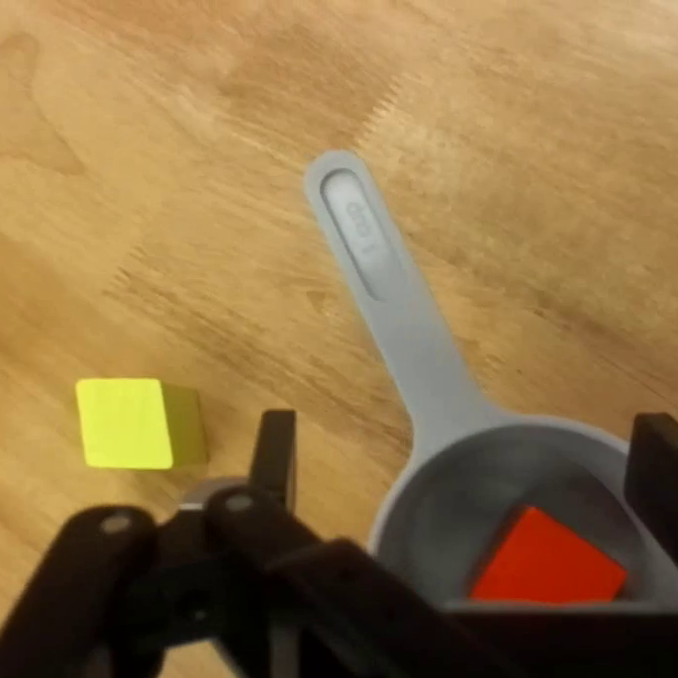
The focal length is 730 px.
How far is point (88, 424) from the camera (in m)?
0.229
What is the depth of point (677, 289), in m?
0.237
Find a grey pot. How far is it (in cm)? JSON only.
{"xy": [449, 511], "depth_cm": 23.7}
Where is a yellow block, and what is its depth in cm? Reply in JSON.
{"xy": [128, 425], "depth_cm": 22.6}
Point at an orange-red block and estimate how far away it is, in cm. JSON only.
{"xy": [547, 564], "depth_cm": 20.3}
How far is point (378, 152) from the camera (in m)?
0.257
